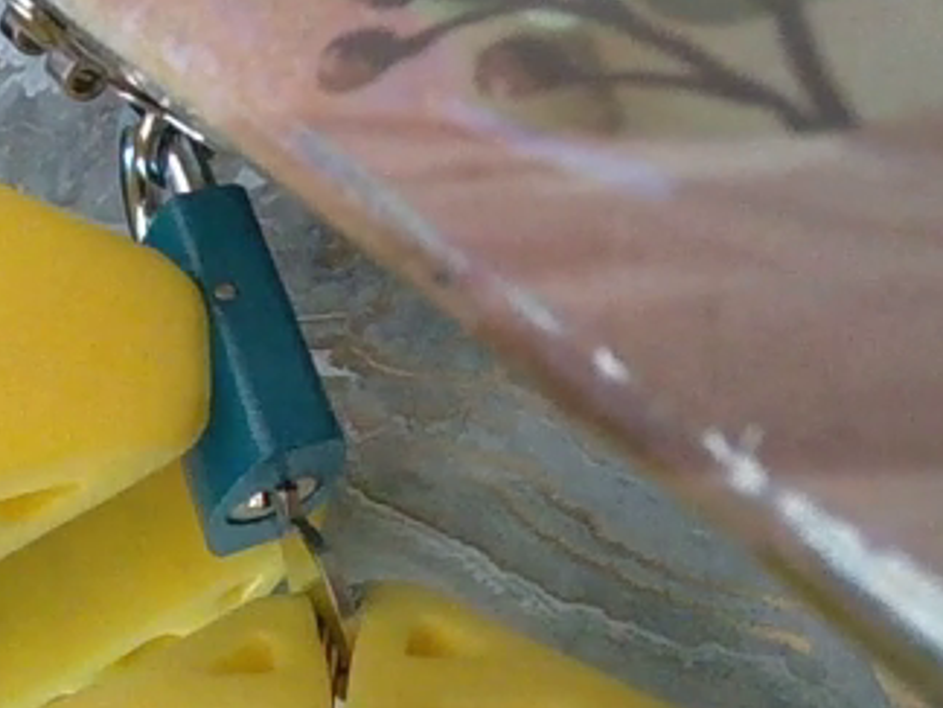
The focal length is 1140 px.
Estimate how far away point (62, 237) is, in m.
0.087
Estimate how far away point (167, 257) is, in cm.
9.3
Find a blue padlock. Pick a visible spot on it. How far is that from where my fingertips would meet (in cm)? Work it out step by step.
Where the fingertips would meet: pixel (336, 656), depth ~ 9.3 cm
Blue padlock: pixel (272, 441), depth ~ 8.6 cm
Forward = object depth - fingertip depth = 8.6 - 9.3 = -0.7 cm
Right of the fingertips ~ -0.5 cm
Down from the fingertips ~ -1.9 cm
Straight-line distance = sqrt(forward**2 + right**2 + down**2) = sqrt((-0.7)**2 + (-0.5)**2 + (-1.9)**2) = 2.1 cm
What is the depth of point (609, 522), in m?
0.122
